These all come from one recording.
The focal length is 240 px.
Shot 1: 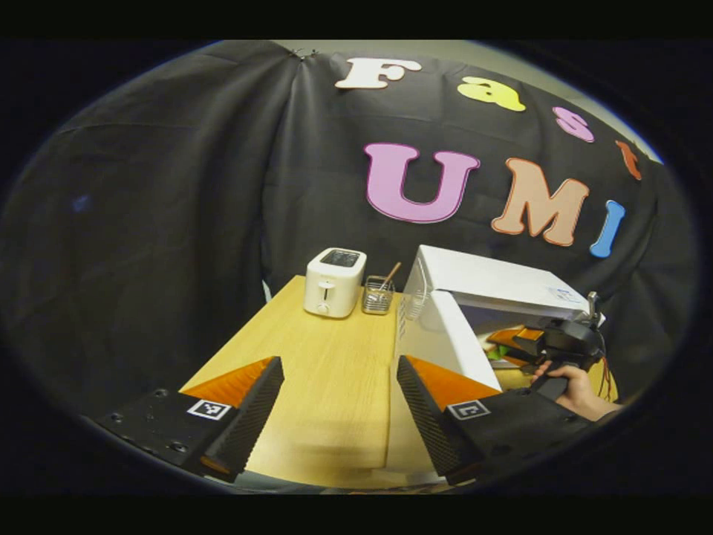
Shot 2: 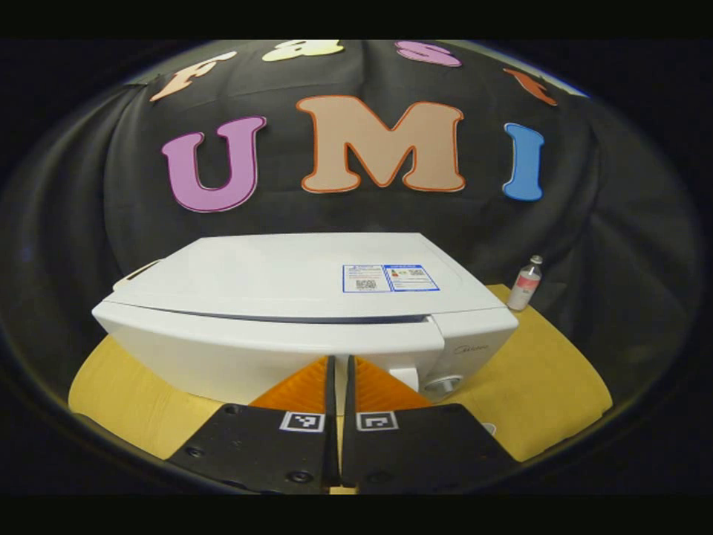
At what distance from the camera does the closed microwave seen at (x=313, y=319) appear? 0.165 metres
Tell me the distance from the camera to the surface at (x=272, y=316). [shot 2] 0.163 metres
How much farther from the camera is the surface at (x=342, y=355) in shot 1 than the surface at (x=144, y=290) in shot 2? 0.278 metres
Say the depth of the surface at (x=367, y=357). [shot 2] 0.144 metres
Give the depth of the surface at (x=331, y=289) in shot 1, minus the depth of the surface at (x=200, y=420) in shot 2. 0.310 metres
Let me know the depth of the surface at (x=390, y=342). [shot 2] 0.145 metres
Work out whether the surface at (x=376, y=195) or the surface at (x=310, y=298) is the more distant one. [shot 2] the surface at (x=376, y=195)
